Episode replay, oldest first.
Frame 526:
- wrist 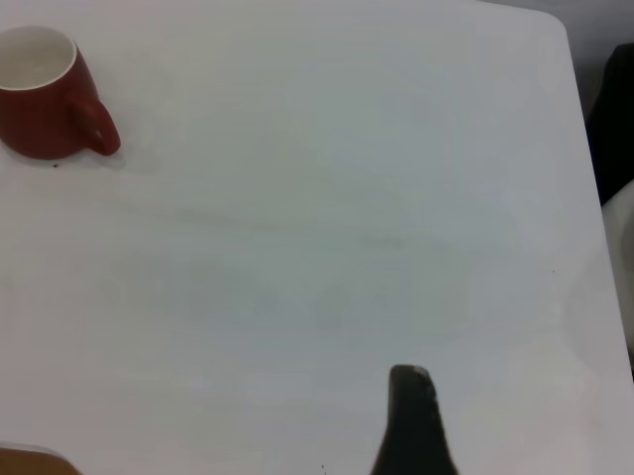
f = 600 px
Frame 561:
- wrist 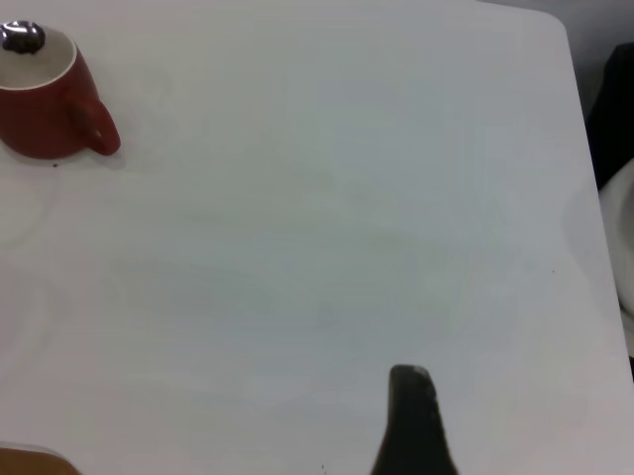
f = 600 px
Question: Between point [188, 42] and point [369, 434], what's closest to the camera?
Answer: point [369, 434]

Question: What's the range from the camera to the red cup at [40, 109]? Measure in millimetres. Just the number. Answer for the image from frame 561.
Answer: 502

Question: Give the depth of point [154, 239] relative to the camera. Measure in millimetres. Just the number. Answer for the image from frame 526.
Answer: 529

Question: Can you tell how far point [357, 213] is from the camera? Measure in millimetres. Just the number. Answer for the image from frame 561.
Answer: 561

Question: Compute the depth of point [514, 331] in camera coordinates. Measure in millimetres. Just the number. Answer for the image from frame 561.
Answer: 512

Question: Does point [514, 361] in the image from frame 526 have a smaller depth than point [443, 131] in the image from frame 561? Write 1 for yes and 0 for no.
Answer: 1

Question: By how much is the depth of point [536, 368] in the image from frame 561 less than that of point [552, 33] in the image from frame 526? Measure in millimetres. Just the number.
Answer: 224

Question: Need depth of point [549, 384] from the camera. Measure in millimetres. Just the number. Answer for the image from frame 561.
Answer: 489

